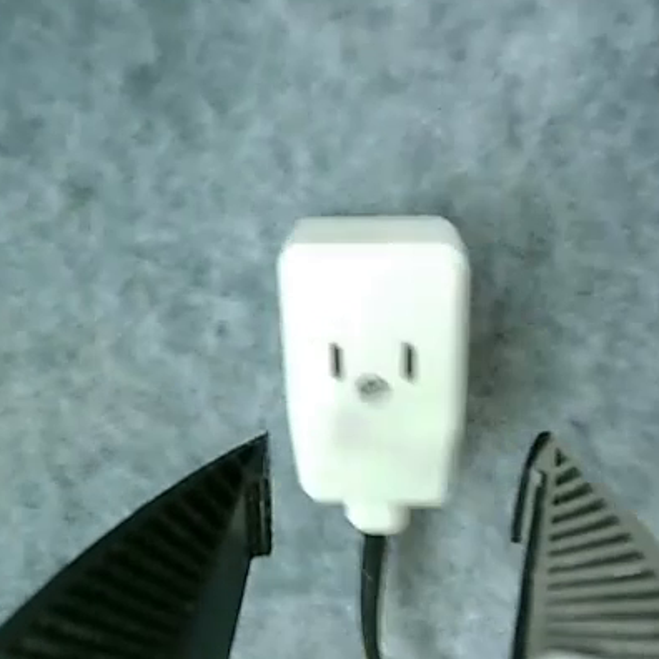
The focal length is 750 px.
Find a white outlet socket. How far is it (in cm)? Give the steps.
Location: (370, 348)
Endpoints: (372, 218), (372, 500)
Size in pixels = 500 - 218 = 282 px
Physical size: about 4.9 cm
Distance from the camera = focal length * physical size / size in pixels = 750 * 4.9 / 282 = 13.0 cm
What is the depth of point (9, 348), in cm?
14.3
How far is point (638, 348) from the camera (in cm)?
14.4
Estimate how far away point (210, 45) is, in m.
0.119
